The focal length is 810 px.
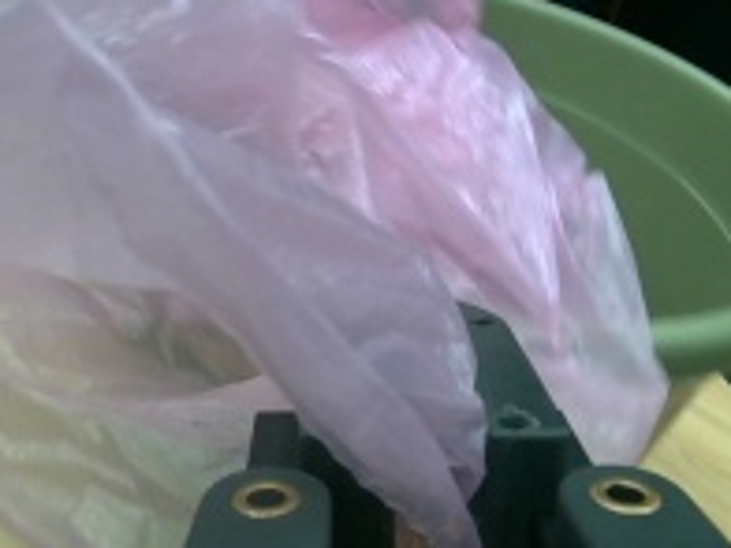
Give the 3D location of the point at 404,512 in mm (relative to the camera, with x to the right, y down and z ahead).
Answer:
(4, 23, 76)

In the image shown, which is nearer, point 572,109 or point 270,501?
point 270,501

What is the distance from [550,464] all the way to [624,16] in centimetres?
209.6

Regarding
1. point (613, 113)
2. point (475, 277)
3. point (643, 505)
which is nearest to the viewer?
point (643, 505)

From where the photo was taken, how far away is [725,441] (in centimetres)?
43.4

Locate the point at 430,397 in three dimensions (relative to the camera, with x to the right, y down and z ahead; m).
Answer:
(0.006, 0.012, 0.081)

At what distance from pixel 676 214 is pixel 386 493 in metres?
0.228

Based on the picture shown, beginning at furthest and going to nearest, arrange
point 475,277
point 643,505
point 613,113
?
point 613,113
point 475,277
point 643,505

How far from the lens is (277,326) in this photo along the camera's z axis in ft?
0.263

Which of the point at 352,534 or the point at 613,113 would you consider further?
the point at 613,113

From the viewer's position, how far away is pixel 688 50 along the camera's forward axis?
1.770m

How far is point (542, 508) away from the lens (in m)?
0.077

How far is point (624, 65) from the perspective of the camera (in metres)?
0.294

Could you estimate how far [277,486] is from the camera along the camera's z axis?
72 millimetres

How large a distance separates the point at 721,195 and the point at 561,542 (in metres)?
0.217

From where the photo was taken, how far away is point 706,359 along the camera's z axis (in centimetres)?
15.2

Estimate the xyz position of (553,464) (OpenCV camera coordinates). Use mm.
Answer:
(18, 18, 76)

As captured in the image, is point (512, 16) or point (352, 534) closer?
point (352, 534)

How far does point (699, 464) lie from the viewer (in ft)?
1.363

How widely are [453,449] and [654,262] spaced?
222mm

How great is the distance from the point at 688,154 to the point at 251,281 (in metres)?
0.231

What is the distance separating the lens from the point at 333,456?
7.8cm

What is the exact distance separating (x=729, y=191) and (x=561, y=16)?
9.2cm
